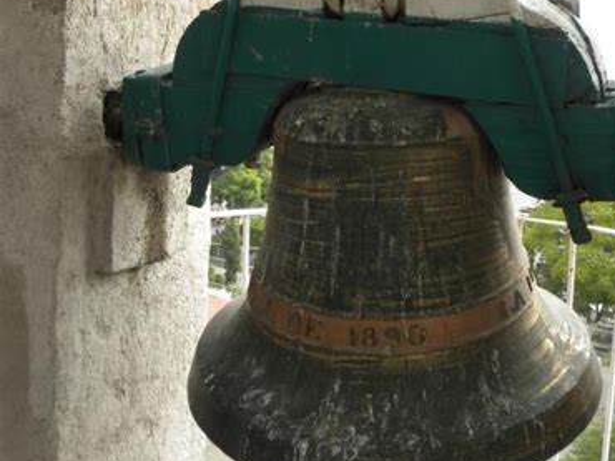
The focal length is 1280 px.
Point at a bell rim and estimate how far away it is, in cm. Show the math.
Location: (331, 375)
Opposite edges: (191, 411), (597, 405)
Apparent span = √((597 − 191)² + (411 − 405)²) = 406 px
Actual span ≈ 82.3 cm
Distance = focal length × actual span ÷ apparent span = 1280 × 82.3 ÷ 406 = 259.5 cm
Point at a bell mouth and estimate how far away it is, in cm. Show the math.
Location: (396, 406)
Opposite edges: (193, 413), (599, 400)
Apparent span = √((599 − 193)² + (413 − 400)²) = 406 px
Actual span ≈ 81.2 cm
Distance = focal length × actual span ÷ apparent span = 1280 × 81.2 ÷ 406 = 256.0 cm
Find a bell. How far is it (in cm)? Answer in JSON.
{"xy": [389, 315], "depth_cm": 261.3}
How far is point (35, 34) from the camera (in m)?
3.069
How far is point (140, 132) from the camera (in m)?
3.089
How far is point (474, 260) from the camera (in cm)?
269.0
